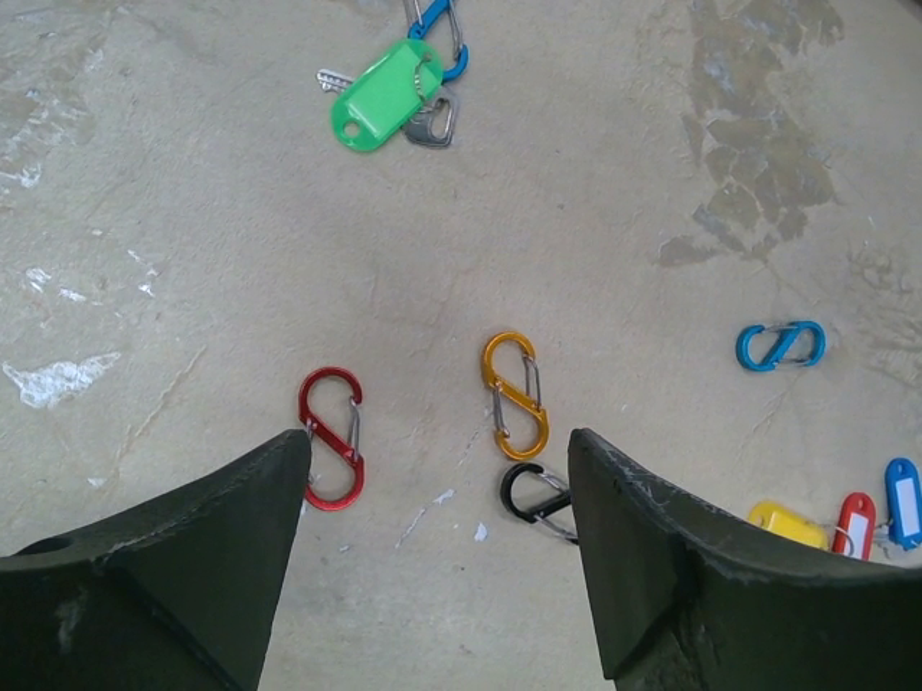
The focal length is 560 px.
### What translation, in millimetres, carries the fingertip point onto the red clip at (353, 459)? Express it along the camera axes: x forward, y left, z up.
(53, 33, -15)

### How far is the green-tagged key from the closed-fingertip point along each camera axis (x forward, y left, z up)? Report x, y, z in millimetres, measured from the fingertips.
(54, 22, 117)

